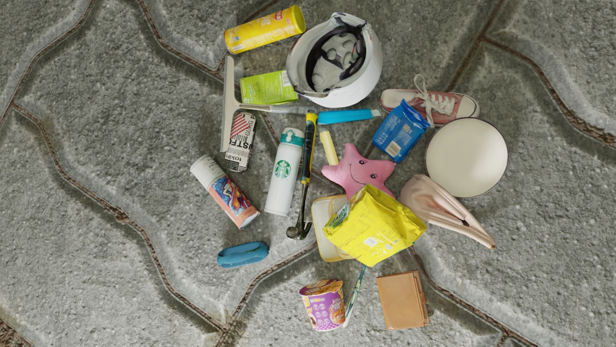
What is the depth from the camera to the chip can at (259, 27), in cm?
117.0
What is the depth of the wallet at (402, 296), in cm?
107.1
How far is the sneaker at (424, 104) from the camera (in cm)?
106.5
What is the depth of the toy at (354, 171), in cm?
109.4
